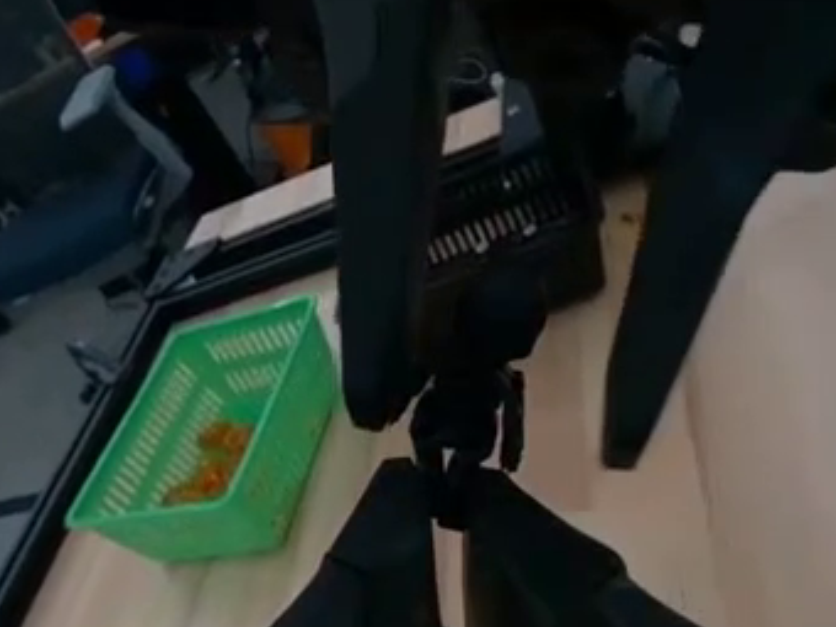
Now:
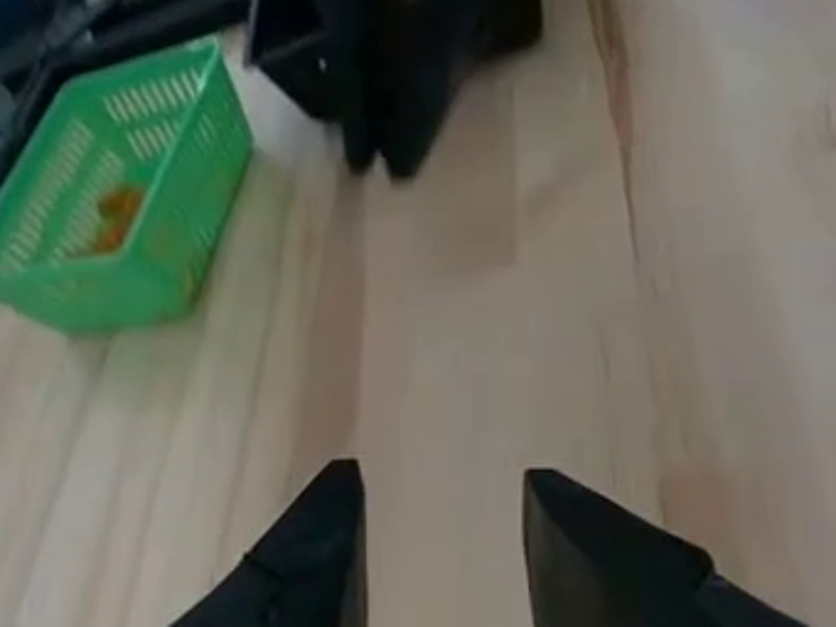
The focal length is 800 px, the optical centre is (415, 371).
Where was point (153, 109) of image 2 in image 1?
[252, 354]
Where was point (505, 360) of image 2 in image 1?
hidden
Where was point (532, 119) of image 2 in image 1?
[599, 367]
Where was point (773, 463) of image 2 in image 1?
out of view
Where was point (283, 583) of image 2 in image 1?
on the gripper
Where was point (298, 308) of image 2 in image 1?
hidden
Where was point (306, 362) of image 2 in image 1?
hidden
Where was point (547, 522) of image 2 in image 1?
on the gripper
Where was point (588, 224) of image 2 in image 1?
[659, 474]
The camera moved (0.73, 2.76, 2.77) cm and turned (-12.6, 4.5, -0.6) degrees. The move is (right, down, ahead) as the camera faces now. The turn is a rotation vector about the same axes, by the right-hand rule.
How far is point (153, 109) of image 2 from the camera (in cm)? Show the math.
Match in image 1: (252, 354)
Lens distortion: small
Without the rotation = (252, 354) rotated by (12.6, -4.5, 0.6) degrees = (180, 170)
Disparity in y = 170 - 109 = 61 px
Pixels from centre = 170 - 371 = -201 px
Depth = (focal length * move down - pixels from centre * move ahead) / disparity = (800 * 2.76 - (-201) * 2.77) / 61 = (2208 - (-556.77)) / 61 = 2764.77 / 61 = 45.3 cm
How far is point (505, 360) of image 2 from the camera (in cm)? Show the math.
Match in image 1: hidden, so can't triangulate
Depth ~ 29.7 cm
